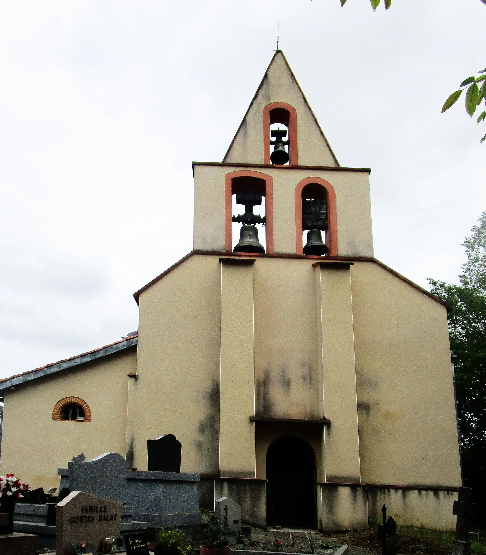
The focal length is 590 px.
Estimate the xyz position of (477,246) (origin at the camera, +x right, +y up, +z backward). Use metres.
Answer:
(12.42, 1.66, -31.53)

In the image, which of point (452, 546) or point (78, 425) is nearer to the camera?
point (452, 546)

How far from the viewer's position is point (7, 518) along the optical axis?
7.54m

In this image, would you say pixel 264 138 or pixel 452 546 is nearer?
pixel 452 546

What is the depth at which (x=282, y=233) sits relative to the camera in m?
16.9

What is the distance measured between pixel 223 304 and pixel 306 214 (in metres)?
4.13

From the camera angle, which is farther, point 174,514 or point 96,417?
point 96,417

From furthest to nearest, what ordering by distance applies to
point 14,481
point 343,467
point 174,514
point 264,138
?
point 264,138, point 343,467, point 174,514, point 14,481

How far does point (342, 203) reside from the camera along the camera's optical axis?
57.1ft

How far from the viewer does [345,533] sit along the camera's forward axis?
546 inches

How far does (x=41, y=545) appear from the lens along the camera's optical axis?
360 inches

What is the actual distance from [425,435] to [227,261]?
22.5 feet

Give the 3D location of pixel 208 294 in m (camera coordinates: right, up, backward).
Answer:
(-0.94, -0.47, -16.42)

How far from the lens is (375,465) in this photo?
15125 mm

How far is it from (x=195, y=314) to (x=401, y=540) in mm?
7458

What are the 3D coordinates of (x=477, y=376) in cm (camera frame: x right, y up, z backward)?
(961, -404, -2438)

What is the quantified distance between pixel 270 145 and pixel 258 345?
644cm

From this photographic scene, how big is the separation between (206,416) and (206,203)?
595 cm

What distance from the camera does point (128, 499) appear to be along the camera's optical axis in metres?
10.7

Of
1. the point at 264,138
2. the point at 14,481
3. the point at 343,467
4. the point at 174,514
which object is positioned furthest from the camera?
the point at 264,138

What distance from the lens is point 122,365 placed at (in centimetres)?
1623

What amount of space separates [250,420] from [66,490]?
17.8ft

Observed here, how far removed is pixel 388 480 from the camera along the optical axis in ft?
49.3
